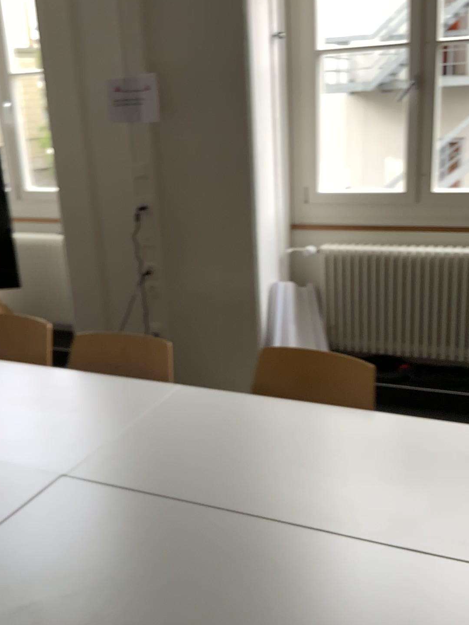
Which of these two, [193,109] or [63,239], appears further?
[63,239]

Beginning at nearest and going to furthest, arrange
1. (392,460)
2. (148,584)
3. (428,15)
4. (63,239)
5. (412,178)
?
(148,584)
(392,460)
(428,15)
(412,178)
(63,239)

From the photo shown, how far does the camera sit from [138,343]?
2.51 meters

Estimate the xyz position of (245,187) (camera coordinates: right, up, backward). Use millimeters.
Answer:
(59, 629, -3533)

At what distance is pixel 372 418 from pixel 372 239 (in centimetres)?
205

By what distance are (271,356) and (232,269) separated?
1364mm

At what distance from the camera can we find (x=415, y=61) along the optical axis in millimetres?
3497

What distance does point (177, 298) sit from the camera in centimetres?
381

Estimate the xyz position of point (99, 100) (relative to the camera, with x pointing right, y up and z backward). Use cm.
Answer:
(-70, 110, -362)

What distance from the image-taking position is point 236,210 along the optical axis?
355 cm

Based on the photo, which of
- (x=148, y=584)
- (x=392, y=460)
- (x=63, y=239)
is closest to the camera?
(x=148, y=584)

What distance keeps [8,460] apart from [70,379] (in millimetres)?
566

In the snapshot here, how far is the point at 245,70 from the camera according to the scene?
3395 mm

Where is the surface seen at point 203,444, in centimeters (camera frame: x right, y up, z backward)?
(-8, -35, -185)

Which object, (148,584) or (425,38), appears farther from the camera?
(425,38)

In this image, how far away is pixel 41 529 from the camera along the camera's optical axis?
1.51 metres

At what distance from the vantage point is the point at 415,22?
3.45 m

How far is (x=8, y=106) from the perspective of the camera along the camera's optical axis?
448 centimetres

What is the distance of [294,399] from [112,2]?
2.27 metres

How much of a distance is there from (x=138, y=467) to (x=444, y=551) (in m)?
0.76

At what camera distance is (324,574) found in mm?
1319

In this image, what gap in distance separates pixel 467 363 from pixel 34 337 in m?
2.28

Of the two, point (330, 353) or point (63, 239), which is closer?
point (330, 353)
